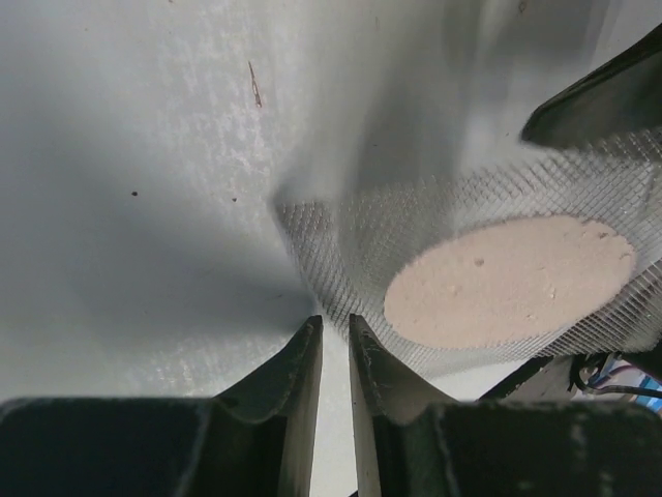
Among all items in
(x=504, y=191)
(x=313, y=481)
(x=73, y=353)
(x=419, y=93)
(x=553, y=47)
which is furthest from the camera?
(x=313, y=481)

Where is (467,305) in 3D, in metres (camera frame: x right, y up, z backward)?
(0.071, -0.029, -0.216)

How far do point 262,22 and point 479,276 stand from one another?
16.2 cm

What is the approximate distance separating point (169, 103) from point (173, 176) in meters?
0.017

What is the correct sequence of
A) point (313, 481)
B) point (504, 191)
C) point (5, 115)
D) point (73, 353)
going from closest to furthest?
1. point (5, 115)
2. point (73, 353)
3. point (504, 191)
4. point (313, 481)

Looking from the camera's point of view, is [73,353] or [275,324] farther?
[275,324]

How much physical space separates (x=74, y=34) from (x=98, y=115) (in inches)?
0.59

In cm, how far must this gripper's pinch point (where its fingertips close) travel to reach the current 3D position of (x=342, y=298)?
1.3

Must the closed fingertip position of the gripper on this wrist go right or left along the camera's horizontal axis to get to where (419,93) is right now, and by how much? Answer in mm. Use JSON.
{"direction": "right", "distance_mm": 30}

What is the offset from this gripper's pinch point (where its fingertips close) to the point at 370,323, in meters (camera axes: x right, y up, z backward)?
(0.018, -0.014, -0.031)

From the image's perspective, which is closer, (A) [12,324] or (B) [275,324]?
(A) [12,324]

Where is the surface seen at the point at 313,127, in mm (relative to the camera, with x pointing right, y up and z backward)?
(-6, 35, -115)

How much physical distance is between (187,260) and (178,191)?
0.067 ft

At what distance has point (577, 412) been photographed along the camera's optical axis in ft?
0.106

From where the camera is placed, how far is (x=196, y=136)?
0.097 m

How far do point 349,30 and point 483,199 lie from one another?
104 mm

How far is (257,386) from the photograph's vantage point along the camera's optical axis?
0.079 m

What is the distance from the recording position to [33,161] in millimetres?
81

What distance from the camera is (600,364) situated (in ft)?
1.392

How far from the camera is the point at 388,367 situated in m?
0.089

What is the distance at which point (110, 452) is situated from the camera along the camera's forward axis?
0.099 ft

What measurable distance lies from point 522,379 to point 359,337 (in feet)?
0.850

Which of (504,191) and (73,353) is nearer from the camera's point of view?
(73,353)

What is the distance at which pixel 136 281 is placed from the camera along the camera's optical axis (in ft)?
0.344

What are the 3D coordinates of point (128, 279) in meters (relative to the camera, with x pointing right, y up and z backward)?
(-0.053, -0.007, -0.104)

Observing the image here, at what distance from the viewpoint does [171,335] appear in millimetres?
119

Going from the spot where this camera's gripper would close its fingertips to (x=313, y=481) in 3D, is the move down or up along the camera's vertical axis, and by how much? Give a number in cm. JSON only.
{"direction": "down", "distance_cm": 10.3}
